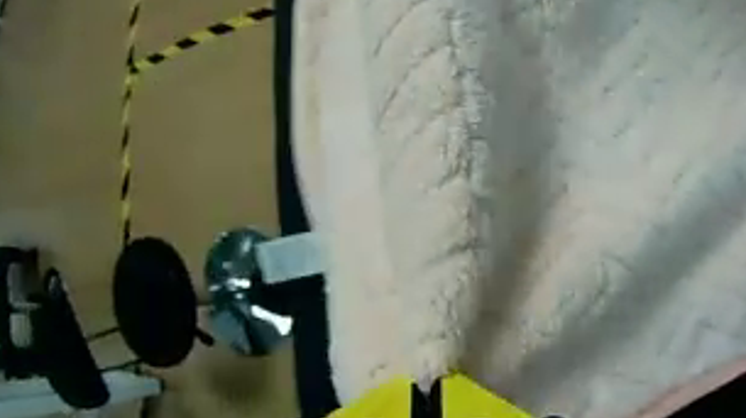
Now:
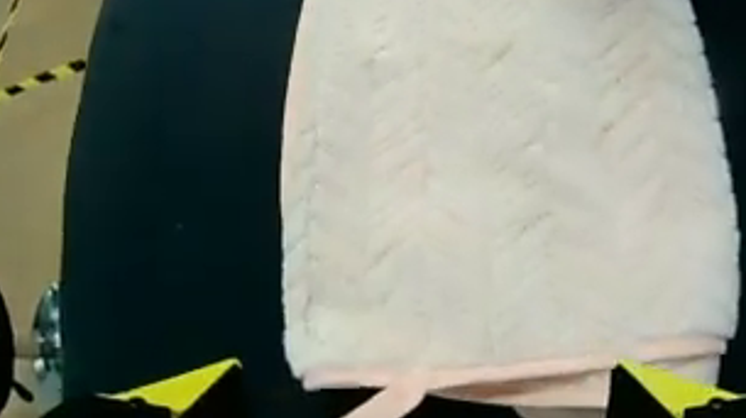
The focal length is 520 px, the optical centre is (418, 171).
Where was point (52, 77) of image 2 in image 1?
[194, 42]
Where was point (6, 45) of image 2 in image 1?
[139, 17]
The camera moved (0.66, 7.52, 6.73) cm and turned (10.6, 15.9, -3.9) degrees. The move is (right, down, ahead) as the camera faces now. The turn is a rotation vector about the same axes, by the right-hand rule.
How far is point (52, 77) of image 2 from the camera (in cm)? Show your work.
In image 1: (194, 42)
Lens distortion: too large to triangulate
Depth by eye ≈ 128.3 cm
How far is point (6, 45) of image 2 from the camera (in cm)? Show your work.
In image 1: (139, 17)
Lens distortion: too large to triangulate
Depth by eye ≈ 138.7 cm
